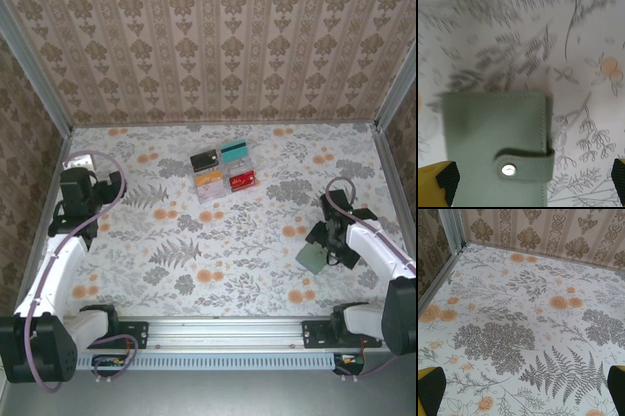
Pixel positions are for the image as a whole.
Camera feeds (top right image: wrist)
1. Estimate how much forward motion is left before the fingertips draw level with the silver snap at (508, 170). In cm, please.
2.1
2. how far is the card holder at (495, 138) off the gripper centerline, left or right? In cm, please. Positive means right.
-2.8
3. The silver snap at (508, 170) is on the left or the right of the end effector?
left
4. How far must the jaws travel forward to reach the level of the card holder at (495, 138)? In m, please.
0.031
